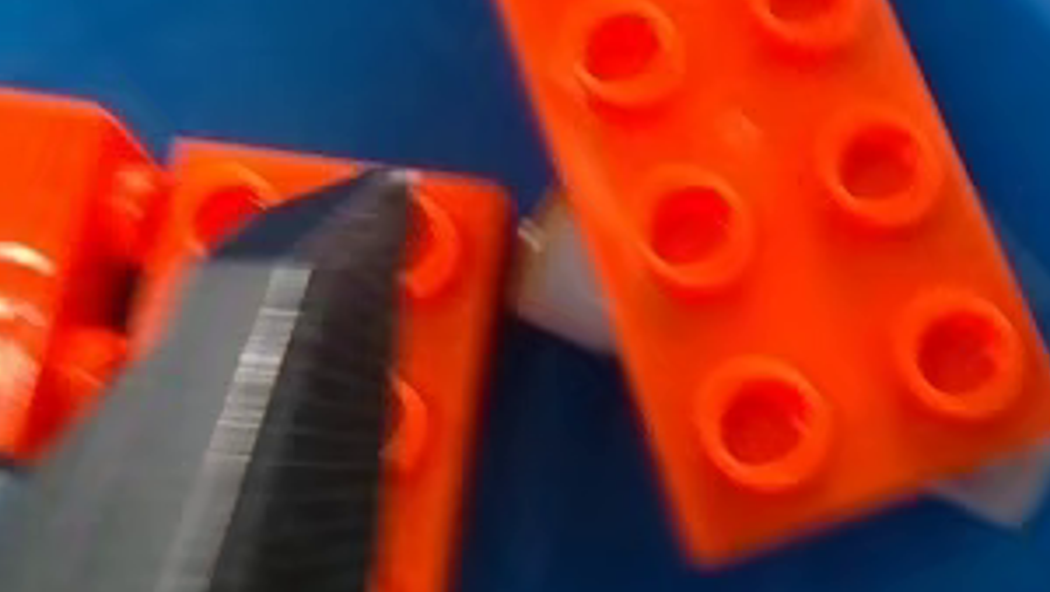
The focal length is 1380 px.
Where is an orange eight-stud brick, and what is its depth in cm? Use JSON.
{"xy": [733, 131], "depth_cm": 11.0}
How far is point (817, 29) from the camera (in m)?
0.11
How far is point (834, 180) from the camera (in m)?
0.11
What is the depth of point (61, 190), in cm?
12.0
